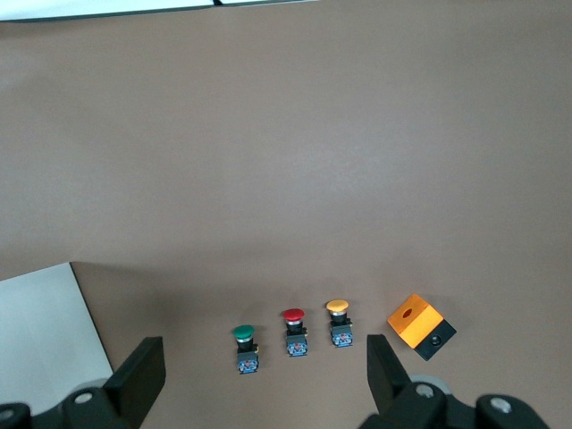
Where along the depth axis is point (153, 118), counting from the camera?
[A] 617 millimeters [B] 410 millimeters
[A] 617 millimeters
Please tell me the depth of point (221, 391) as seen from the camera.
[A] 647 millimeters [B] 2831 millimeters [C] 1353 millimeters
[A] 647 millimeters
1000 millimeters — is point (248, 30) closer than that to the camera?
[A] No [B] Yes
[B] Yes
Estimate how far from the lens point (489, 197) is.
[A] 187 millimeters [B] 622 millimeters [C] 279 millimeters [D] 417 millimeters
[B] 622 millimeters
